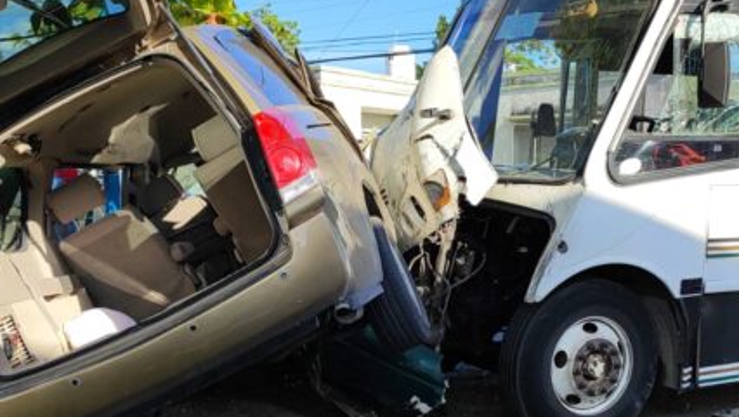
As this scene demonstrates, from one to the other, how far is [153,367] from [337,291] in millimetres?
841

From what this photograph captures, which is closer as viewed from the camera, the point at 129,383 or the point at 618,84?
the point at 129,383

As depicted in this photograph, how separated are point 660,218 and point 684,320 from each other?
2.26 feet

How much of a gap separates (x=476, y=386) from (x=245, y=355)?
128 inches

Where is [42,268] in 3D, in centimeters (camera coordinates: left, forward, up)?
(180, 517, -34)

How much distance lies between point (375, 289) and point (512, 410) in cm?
150

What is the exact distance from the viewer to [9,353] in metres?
4.47

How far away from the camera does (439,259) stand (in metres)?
5.20

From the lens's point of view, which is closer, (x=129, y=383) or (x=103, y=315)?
(x=129, y=383)

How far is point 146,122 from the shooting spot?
580 cm

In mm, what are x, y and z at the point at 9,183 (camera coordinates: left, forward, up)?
(1998, 5272, 132)

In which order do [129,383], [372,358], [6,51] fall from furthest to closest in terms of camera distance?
1. [372,358]
2. [6,51]
3. [129,383]

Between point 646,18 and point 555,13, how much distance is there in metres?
0.60

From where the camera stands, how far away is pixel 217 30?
4.79 meters

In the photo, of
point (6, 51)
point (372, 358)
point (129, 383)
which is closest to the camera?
point (129, 383)

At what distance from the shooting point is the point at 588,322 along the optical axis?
5.21 meters

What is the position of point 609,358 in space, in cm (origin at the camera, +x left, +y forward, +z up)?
(-143, 528, -89)

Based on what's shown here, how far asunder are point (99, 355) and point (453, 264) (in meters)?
2.25

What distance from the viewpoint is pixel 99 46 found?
4471 mm

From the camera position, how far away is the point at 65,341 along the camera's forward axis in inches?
187

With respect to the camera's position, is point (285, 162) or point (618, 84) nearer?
point (285, 162)

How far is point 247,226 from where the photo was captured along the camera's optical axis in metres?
5.49

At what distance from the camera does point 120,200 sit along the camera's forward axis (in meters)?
6.67
